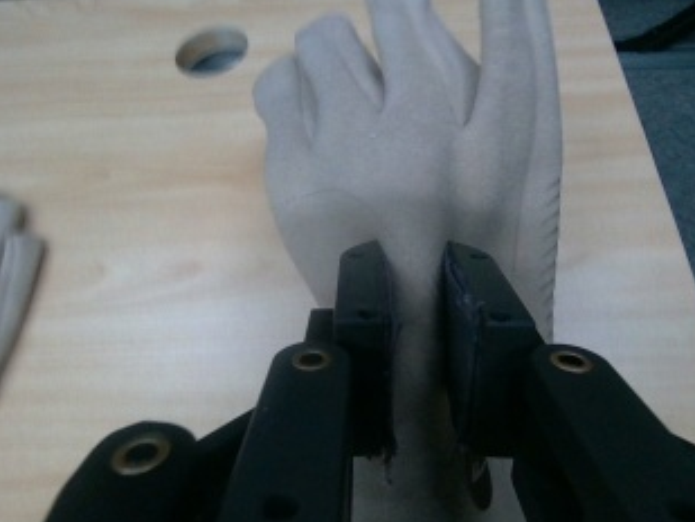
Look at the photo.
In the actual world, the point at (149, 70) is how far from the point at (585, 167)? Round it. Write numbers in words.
Twenty-eight centimetres.
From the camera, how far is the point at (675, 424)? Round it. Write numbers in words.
Eighteen centimetres.
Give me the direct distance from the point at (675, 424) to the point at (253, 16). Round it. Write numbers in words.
Thirty-four centimetres.
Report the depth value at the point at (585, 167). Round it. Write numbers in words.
Twenty-four centimetres.
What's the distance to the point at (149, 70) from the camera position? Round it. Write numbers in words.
Thirty-three centimetres.
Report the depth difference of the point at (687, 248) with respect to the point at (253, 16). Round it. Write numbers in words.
Fifty-two centimetres.
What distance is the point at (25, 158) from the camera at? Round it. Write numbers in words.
Thirty centimetres.
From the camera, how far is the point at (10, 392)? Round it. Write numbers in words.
Twenty-two centimetres.
